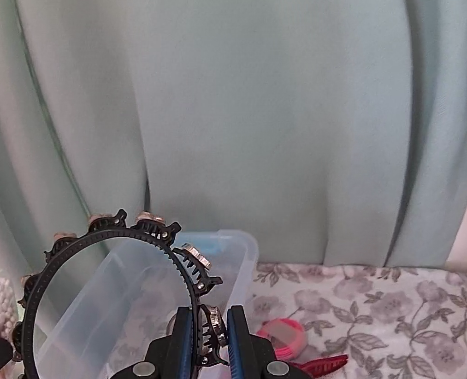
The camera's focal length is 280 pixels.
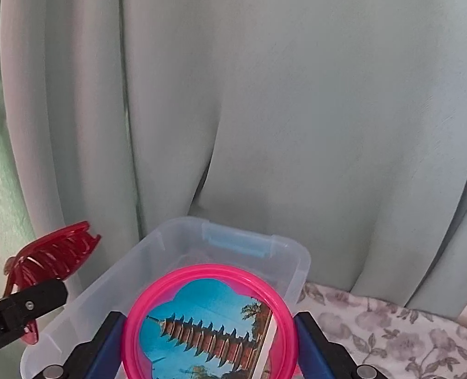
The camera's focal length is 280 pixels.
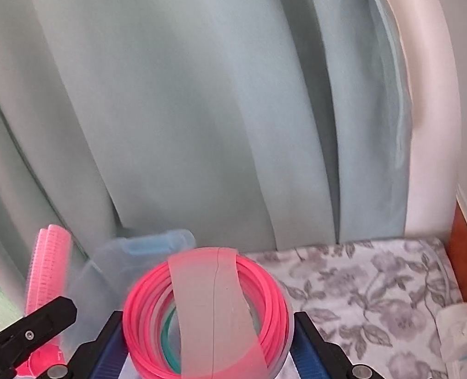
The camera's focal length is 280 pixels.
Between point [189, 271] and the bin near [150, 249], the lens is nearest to point [189, 271].
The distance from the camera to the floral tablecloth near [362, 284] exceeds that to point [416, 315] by 3 in.
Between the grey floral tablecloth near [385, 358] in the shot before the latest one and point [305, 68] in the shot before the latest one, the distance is 16 in.
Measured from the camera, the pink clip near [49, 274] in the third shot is 6 in away.
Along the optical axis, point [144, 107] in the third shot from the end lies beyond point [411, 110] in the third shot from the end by 2 in.
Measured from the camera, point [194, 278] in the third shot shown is 4 in away.
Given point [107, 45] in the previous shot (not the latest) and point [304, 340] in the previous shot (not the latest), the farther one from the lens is point [107, 45] in the previous shot (not the latest).
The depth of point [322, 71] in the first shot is 11 in.
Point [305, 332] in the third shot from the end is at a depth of 15 in.
